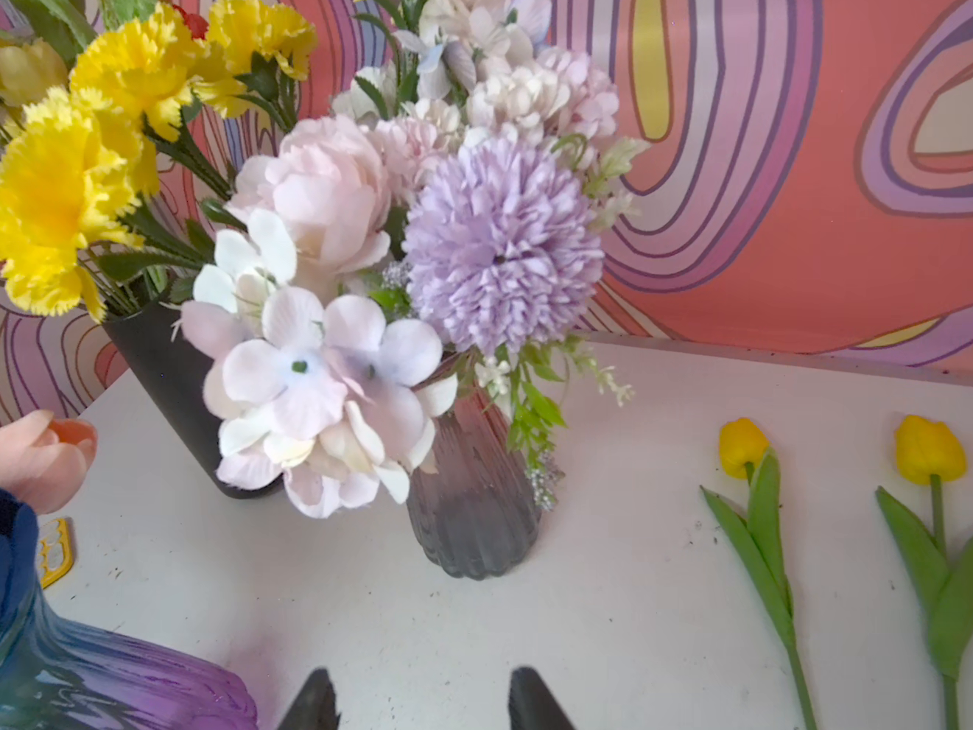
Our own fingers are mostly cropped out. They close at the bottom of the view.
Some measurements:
### Along the line the hand is pointing, how far ahead of the fingertips does the grey vase at pixel (471, 525) lie?
Looks like 222 millimetres.

### To grab the grey vase at pixel (471, 525), do I steer left or right?
Right.

